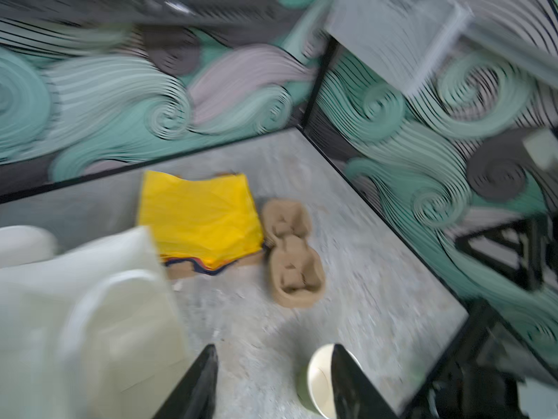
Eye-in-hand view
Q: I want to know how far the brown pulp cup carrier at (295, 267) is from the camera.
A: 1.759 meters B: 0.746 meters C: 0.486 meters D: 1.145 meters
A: C: 0.486 meters
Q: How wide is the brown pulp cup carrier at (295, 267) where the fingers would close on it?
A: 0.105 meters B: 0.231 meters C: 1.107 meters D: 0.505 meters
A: A: 0.105 meters
